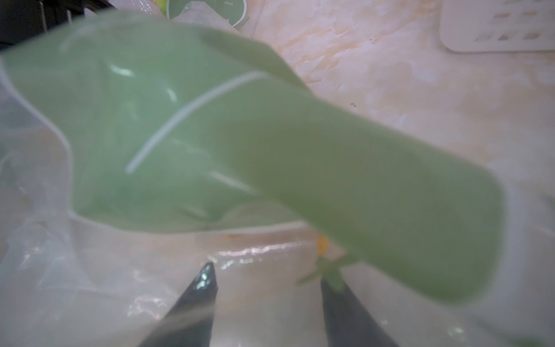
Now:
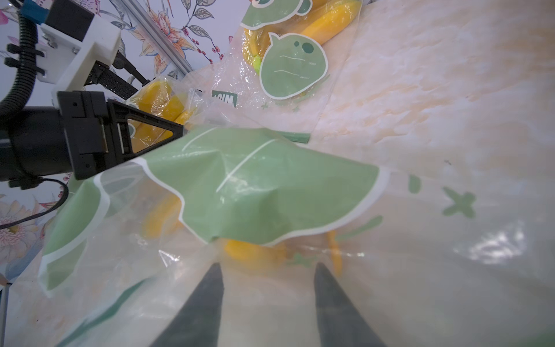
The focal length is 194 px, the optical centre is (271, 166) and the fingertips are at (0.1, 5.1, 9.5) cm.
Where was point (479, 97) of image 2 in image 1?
[379, 39]
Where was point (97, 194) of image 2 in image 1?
out of view
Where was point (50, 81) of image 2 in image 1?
out of view
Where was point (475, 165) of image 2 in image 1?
[373, 104]
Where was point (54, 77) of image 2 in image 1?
out of view
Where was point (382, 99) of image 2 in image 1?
[300, 44]
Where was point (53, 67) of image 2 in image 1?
out of view
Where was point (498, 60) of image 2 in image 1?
[395, 1]
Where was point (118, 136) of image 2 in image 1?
out of view
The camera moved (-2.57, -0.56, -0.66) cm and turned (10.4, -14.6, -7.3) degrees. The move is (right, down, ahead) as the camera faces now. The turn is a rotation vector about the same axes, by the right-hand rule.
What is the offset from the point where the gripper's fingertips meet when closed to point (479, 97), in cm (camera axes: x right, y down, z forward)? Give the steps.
Same point in image 1: (379, 39)
Lens distortion: small
With the camera's turn undone = (379, 39) rotated by (-10.4, 14.6, 7.3) degrees = (456, 84)
Shift in x = 456 - 479 = -23 px
Pixels from centre = 456 - 271 = 185 px
Depth = (focal length × move right - pixels from centre × move ahead) / shift = (194 × (-2.57) - 185 × (-0.66)) / (-23) = (-498.58 - (-122.1)) / (-23) = -376.48 / (-23) = 16.4 cm
Right of the camera ≈ 17.7 cm
Down from the camera ≈ -5.4 cm
From the fingertips = (right, down, depth) - fingertips = (17.7, -5.4, 16.4) - (0.1, 5.1, 9.5) = (17.6, -10.5, 6.9) cm
Between the fingers? no
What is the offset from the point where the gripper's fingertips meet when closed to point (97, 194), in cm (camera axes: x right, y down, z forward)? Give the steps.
Same point in image 1: out of view, so can't triangulate
Depth by eye ≈ 13.0 cm
Right of the camera = (x - centre x) × depth / focal length = (97 - 271) × 13.0 / 194 = -11.7 cm
Down from the camera = (y - centre y) × depth / focal length = (194 - 166) × 13.0 / 194 = 1.9 cm
From the fingertips = (right, down, depth) - fingertips = (-11.7, 1.9, 13.0) - (0.1, 5.1, 9.5) = (-11.8, -3.2, 3.5) cm
Between the fingers? no
